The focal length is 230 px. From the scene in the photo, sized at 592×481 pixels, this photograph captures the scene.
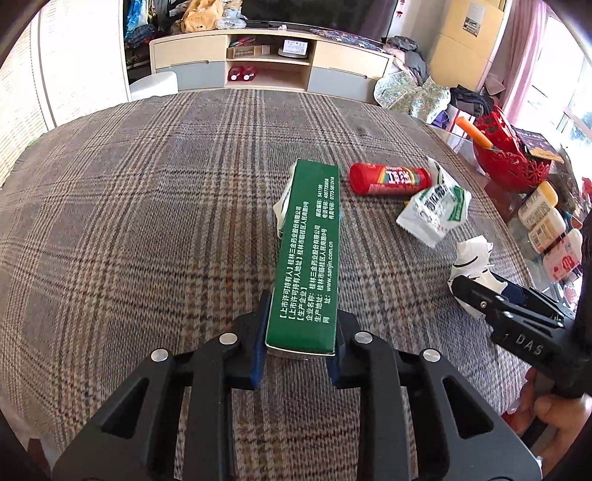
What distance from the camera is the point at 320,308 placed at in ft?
0.255

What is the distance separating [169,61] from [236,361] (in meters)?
1.547

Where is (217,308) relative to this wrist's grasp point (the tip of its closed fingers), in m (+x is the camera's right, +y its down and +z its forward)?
(-0.050, 0.009, 0.003)

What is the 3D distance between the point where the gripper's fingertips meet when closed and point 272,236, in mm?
58

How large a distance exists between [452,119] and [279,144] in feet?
5.107

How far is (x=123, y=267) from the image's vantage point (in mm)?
134

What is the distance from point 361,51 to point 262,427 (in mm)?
1543

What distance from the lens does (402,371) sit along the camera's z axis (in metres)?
0.061

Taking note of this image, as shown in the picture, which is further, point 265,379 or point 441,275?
point 441,275

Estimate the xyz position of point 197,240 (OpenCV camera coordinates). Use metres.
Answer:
(-0.074, 0.001, 0.159)

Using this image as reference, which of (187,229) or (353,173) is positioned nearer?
(187,229)

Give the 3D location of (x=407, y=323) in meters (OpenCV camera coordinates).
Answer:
(0.082, 0.062, 0.145)

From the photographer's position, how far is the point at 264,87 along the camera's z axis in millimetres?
1156

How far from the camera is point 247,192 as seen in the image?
19.4cm

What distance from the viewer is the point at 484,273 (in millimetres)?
138

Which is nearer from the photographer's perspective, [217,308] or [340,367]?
[340,367]

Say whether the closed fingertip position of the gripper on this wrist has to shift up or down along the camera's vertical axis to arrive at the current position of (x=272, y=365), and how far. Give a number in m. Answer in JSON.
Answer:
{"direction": "down", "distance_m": 0.040}

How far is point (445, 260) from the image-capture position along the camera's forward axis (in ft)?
0.608

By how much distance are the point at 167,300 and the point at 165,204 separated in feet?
0.288

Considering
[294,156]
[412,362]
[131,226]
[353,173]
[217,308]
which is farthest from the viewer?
[294,156]

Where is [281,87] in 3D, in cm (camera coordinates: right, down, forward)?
(-9.0, -92.2, 117.6)

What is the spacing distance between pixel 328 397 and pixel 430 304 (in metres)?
0.108

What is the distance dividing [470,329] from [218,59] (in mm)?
1515

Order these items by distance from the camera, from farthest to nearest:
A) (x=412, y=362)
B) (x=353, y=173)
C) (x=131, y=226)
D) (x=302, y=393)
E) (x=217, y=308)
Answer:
1. (x=353, y=173)
2. (x=131, y=226)
3. (x=217, y=308)
4. (x=302, y=393)
5. (x=412, y=362)

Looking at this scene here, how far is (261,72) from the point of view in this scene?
51.09 inches

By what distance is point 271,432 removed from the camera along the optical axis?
9.4 cm

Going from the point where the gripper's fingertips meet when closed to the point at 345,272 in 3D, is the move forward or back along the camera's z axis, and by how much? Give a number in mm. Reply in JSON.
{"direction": "forward", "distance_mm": 33}
